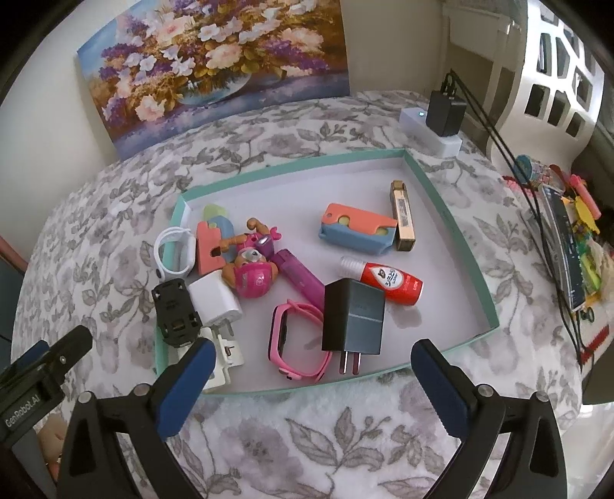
From the viewpoint of this photo, the gold lighter located at 402,214 is 8.3 in away.
The actual distance between the gold lighter located at 402,214 and point 154,147 is close to 21.3 in.
Measured from the camera, the pink watch located at 295,341 is 7.4 in away.
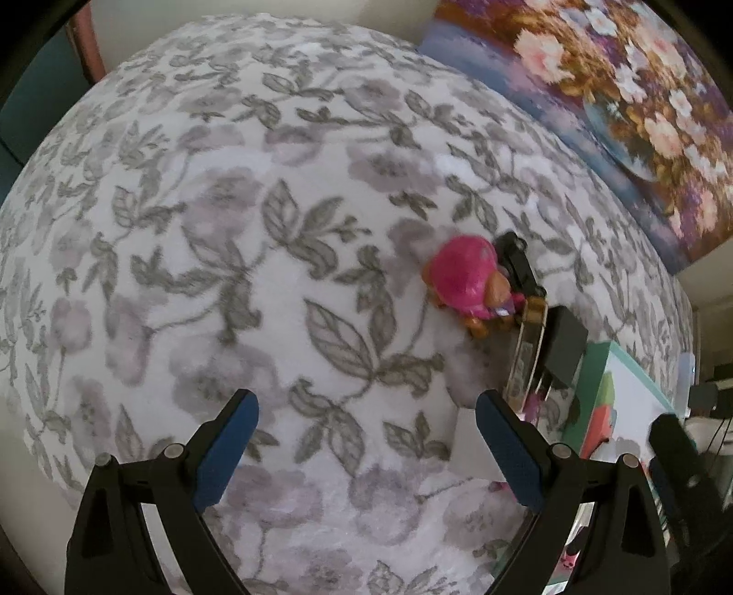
From the viewpoint of this photo, the floral blanket located at 229,229 is 6.5 in away.
The actual distance between the floral blanket located at 229,229 and point 276,170 is close to 2.2 in.
Measured from the camera, point 315,367 is 6.2 in away.
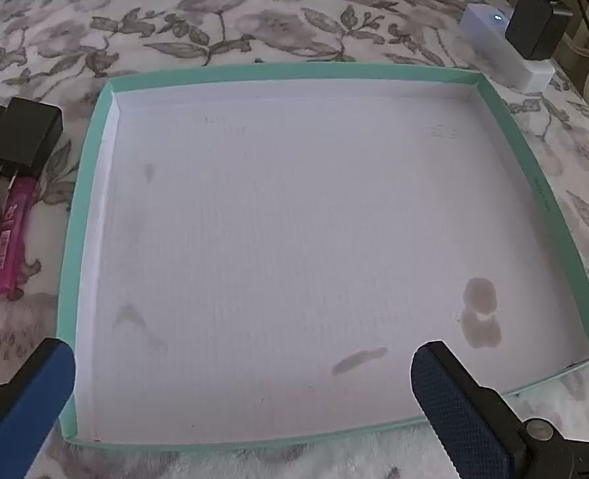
From the viewpoint of this photo, the black plug located at 516,35 is 12.3 in away.
The actual distance between the magenta tube located at 12,237 and point 555,218 is close to 13.4 in.
Measured from the camera, the magenta tube located at 12,237 is 7.8 in away.
